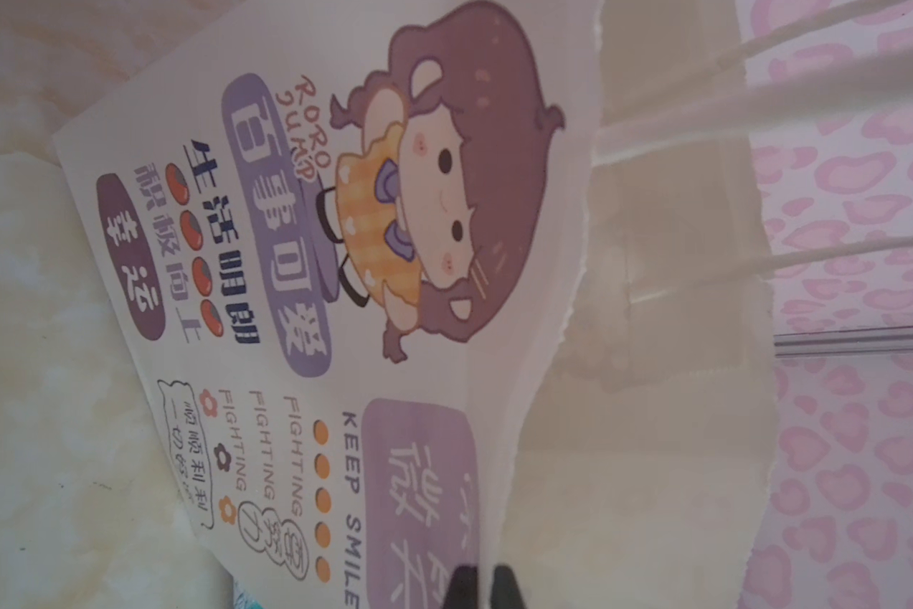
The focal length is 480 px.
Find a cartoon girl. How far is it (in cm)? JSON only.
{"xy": [442, 188], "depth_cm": 10.0}
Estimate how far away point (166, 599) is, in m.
0.260
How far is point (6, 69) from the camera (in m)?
0.233
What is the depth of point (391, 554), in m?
0.131
